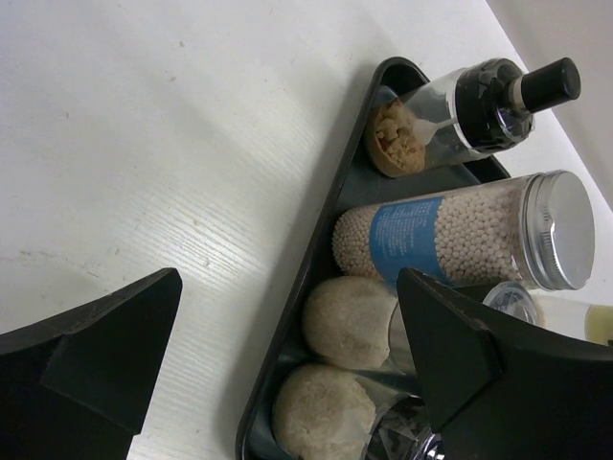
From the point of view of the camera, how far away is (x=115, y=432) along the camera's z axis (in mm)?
102

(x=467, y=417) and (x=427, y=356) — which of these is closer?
(x=467, y=417)

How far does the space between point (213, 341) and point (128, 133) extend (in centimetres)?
12.9

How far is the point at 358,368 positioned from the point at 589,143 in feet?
2.01

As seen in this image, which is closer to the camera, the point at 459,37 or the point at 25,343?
the point at 25,343

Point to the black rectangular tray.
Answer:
[257, 413]

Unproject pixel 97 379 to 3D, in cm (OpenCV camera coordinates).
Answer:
(-5.1, 3.7, 9.4)

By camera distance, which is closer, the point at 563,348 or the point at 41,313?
the point at 563,348

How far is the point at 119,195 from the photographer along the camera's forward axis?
0.20 m

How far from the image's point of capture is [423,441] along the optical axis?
0.17 meters

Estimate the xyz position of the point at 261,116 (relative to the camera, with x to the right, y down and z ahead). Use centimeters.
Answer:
(-2.6, -8.1, 25.5)

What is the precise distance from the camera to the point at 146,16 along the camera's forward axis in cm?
21.5

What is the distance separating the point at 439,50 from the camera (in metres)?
0.39

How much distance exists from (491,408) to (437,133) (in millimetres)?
221

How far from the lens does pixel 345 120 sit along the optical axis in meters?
0.30

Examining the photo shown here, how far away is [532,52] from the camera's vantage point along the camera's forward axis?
0.52m

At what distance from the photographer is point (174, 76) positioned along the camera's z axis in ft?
0.73

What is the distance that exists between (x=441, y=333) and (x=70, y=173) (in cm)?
18.7
